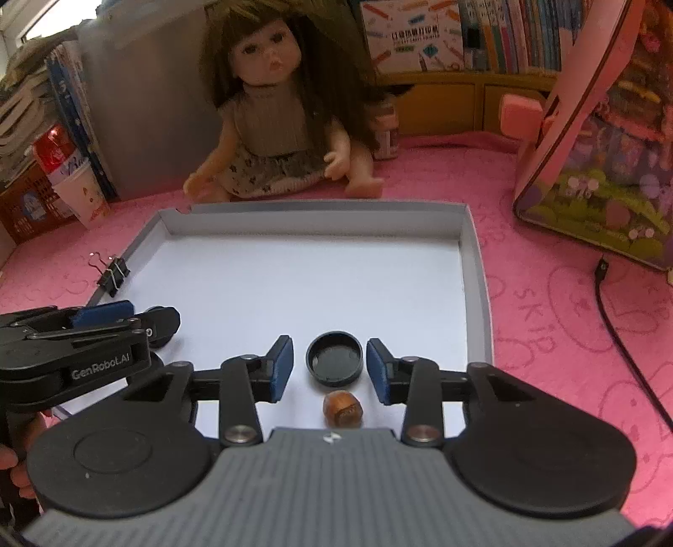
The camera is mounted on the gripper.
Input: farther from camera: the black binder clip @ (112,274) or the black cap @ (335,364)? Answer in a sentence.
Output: Out of the black binder clip @ (112,274) and the black cap @ (335,364), the one further from the camera is the black binder clip.
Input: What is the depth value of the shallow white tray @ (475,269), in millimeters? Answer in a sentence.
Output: Seen from the camera, the shallow white tray @ (475,269) lies at a depth of 185 millimeters.
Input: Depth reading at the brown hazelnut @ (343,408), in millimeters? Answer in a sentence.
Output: The range from the camera to the brown hazelnut @ (343,408) is 151 millimeters.
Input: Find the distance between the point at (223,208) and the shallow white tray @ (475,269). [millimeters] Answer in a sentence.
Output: Between the point at (223,208) and the shallow white tray @ (475,269), the distance is 221 millimeters.
